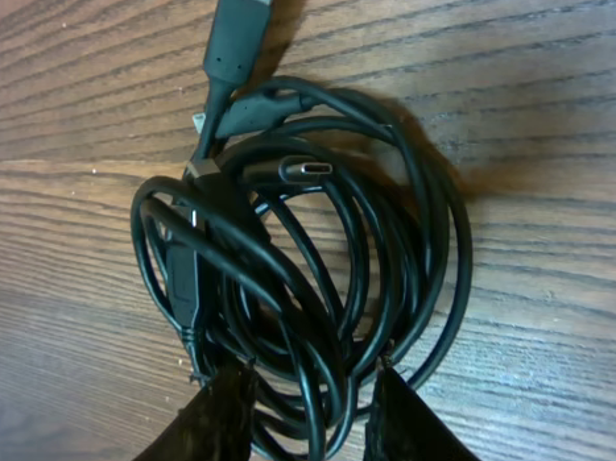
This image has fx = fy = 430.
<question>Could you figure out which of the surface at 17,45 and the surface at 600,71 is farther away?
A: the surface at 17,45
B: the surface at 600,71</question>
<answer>A</answer>
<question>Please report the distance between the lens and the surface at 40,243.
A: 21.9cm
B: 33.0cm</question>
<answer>A</answer>
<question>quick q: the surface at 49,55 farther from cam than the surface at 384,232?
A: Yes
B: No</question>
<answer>A</answer>
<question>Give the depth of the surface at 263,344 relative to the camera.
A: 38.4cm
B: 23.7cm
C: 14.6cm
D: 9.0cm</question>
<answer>C</answer>
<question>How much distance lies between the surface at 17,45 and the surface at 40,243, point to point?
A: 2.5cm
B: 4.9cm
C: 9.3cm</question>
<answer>C</answer>
